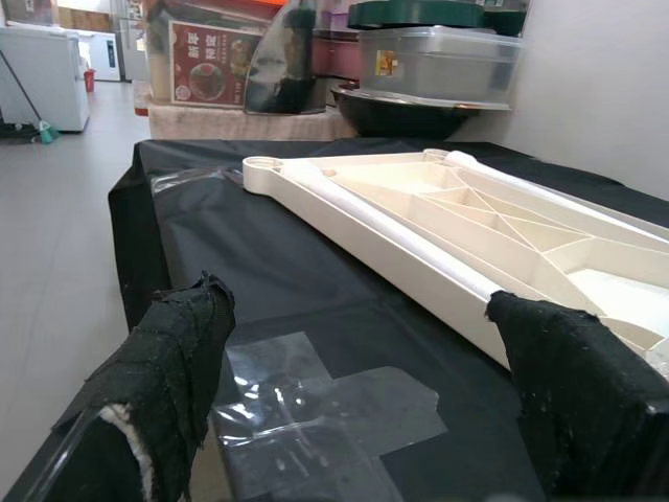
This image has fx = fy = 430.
The camera's distance to the surface at (413, 423) comes out to 9.1 inches.
In the comparison between the surface at (124, 356) and the surface at (354, 322), the closer to the camera is the surface at (124, 356).
The segment joining the surface at (342, 210) and the surface at (124, 356) has a length of 13.5 inches.
The segment joining the surface at (276, 225) and the surface at (172, 314) has a length of 14.6 inches.
The surface at (172, 314) sits 3.1 inches from the camera.
Depth-wise, the surface at (342, 210) exceeds the surface at (570, 473) by 13.1 inches.
The range from the camera to the surface at (276, 225) is 17.6 inches.
